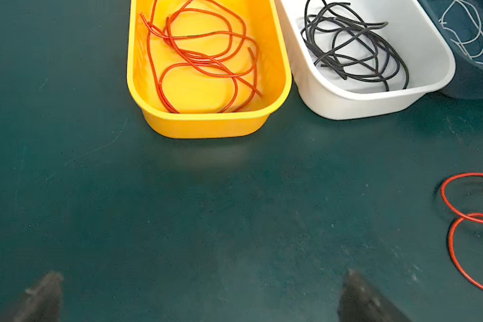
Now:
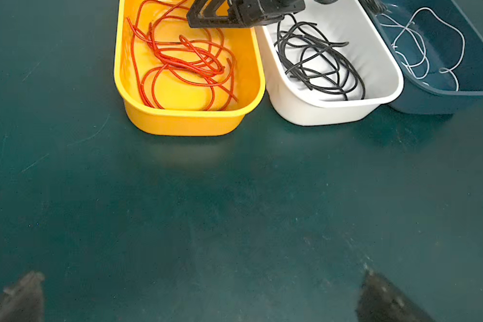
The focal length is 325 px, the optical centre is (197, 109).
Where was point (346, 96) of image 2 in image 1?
[386, 84]
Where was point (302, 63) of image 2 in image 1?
[335, 50]
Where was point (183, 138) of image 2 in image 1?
[205, 140]
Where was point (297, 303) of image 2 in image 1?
[335, 321]
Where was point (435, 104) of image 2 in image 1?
out of view
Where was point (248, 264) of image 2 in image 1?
[279, 277]
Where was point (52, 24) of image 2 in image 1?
[67, 27]
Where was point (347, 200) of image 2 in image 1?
[391, 203]
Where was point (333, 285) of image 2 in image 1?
hidden
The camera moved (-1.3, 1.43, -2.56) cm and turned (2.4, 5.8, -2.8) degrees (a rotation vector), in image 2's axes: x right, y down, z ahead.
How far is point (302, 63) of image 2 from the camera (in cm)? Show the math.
Same point in image 1: (335, 50)
Lens distortion: small
Corrected for the turn = (335, 50) rotated by (-2.4, -5.8, 2.8) degrees = (299, 72)
Disparity in y = 72 − 63 = 9 px, too small to triangulate
Estimated depth ≈ 47.0 cm
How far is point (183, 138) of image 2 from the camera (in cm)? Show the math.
Same point in image 1: (205, 140)
Lens distortion: small
Corrected for the turn = (205, 140) rotated by (-2.4, -5.8, 2.8) degrees = (170, 153)
Disparity in y = 153 − 138 = 15 px
Pixels from centre = 153 − 109 = 44 px
Depth = (focal length × move down − pixels from centre × move ahead) ÷ disparity = (325 × 1.43 − 44 × (-2.56)) ÷ 15 = (464.75 − (-112.64)) ÷ 15 = 577.39 ÷ 15 = 38.5 cm
